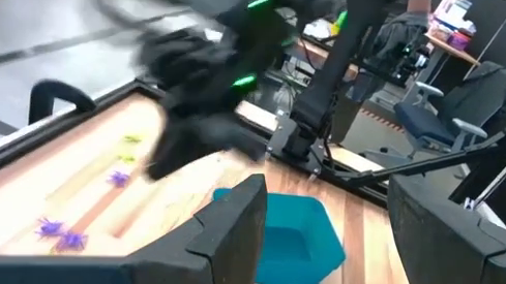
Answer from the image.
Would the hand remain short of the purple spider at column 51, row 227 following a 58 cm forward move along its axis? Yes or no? no
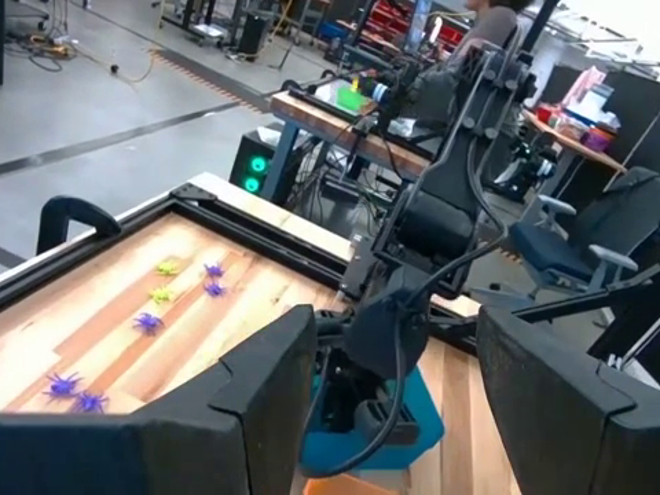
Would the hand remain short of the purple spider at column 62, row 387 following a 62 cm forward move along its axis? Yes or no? no
